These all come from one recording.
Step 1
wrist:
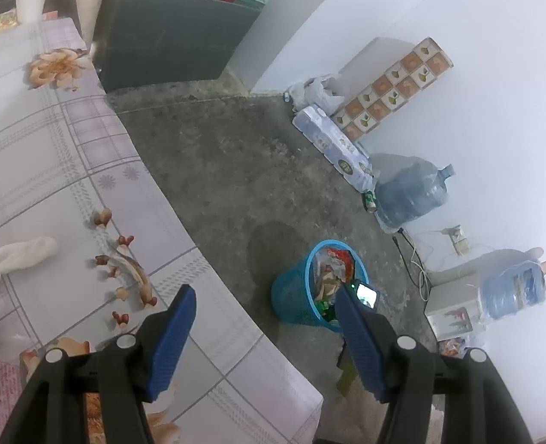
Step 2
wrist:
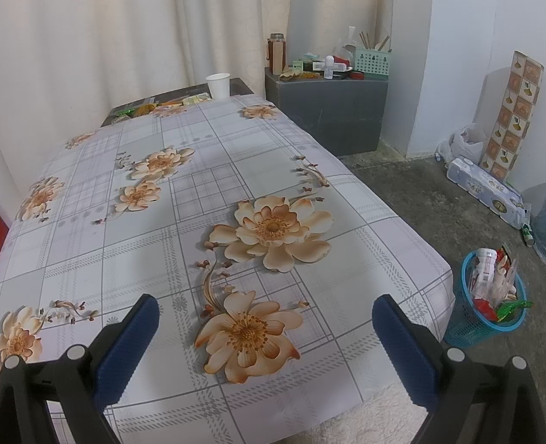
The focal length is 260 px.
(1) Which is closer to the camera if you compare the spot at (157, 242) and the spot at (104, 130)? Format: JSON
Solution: {"result": "spot at (157, 242)"}
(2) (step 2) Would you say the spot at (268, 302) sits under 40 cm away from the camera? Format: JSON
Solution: {"result": true}
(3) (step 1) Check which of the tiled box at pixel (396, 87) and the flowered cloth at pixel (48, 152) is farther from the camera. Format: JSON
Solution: {"result": "tiled box"}
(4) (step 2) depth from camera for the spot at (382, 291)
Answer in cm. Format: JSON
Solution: {"result_cm": 23}
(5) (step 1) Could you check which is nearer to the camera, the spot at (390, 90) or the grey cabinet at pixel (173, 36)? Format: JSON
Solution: {"result": "grey cabinet at pixel (173, 36)"}
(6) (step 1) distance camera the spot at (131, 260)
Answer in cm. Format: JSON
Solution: {"result_cm": 17}
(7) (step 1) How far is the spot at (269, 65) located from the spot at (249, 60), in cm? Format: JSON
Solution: {"result_cm": 12}
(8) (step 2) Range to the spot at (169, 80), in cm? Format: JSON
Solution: {"result_cm": 89}
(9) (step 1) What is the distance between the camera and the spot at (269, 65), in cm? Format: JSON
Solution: {"result_cm": 100}
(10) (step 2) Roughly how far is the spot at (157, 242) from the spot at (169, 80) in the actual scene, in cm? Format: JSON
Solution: {"result_cm": 89}
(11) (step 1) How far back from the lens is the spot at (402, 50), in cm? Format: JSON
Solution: {"result_cm": 107}
